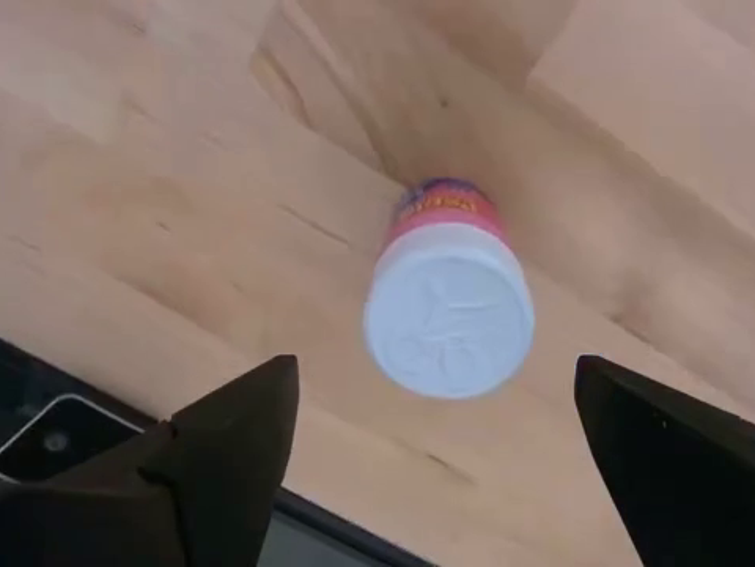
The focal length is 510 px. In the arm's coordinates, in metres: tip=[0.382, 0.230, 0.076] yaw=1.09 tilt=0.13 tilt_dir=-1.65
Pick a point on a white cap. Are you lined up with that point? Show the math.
White cap: pixel (449, 315)
Going straight down, the gripper lands at: (444, 364)
Offset right in the image: about 0.001 m
Offset up in the image: about 0.012 m
Image right, in the arm's axes = (cos(yaw), sin(yaw)) = (cos(1.09), sin(1.09)) = (0.462, 0.887)
Image up, in the arm's axes = (-sin(yaw), cos(yaw)) = (-0.887, 0.462)
Move = offset right * image right + offset up * image up = 0.001 * (0.462, 0.887) + 0.012 * (-0.887, 0.462) = (-0.010, 0.006) m
Goal = tip + move = (0.382, 0.230) + (-0.010, 0.006) = (0.372, 0.236) m
Length of the move = sqrt((-0.010)^2 + 0.006^2) = 0.012 m
Lined up (within 0.02 m)? 0.012 < 0.02, so yes
